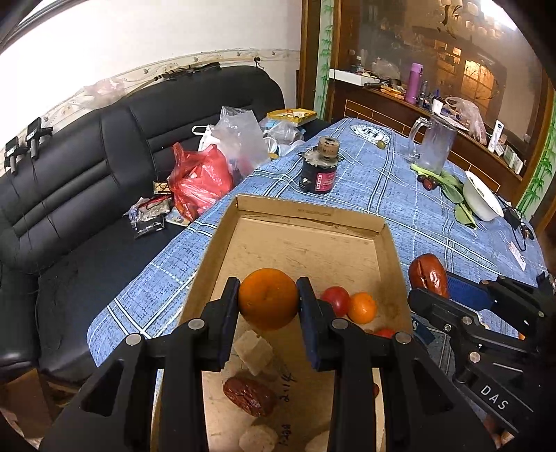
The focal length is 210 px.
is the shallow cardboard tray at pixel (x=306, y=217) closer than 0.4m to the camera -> yes
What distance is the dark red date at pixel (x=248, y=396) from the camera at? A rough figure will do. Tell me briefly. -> I'd estimate 0.12m.
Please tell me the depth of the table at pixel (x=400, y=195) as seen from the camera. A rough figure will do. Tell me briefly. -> Its depth is about 0.35m.
